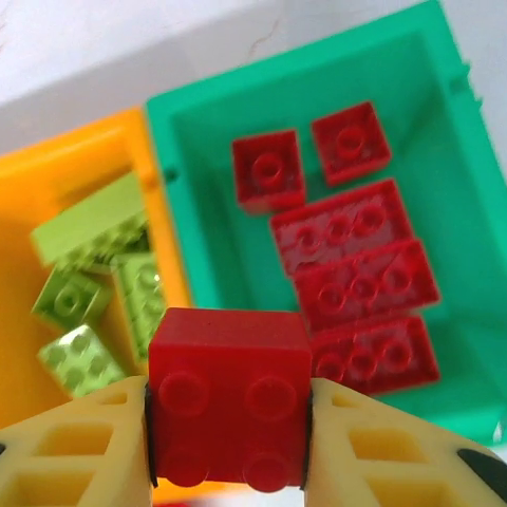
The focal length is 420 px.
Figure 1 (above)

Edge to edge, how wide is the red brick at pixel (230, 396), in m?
I'd estimate 0.030 m.

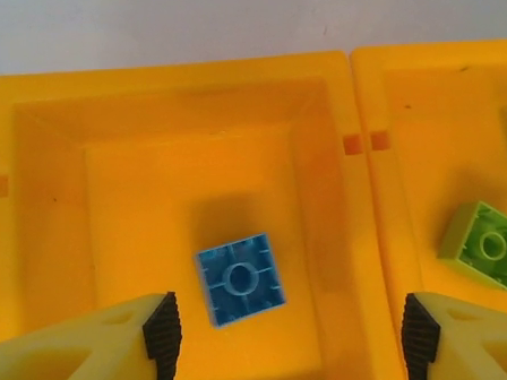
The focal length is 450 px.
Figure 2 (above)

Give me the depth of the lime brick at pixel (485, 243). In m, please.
The camera is 0.211 m from the lime brick at pixel (485, 243).

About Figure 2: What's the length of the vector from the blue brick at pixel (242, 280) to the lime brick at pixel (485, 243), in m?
~0.117 m

